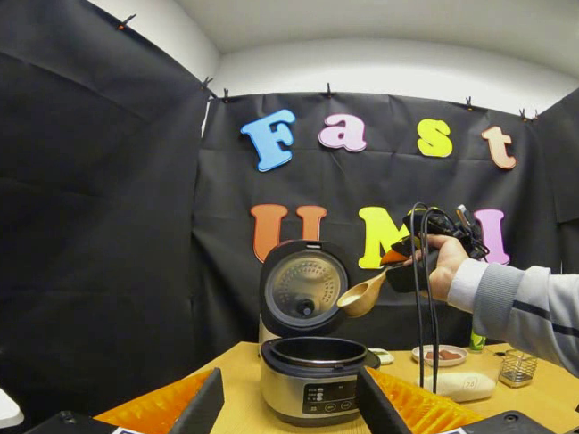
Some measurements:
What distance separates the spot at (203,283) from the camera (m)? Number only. 1.215
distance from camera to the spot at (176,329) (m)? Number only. 1.073
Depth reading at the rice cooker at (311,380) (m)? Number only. 0.406
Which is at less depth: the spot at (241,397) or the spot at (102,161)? spot at (241,397)
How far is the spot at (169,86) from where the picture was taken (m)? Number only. 1.108
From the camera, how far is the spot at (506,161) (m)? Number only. 1.193
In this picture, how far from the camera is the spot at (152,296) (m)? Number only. 1.000
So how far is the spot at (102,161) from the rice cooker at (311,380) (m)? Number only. 0.989
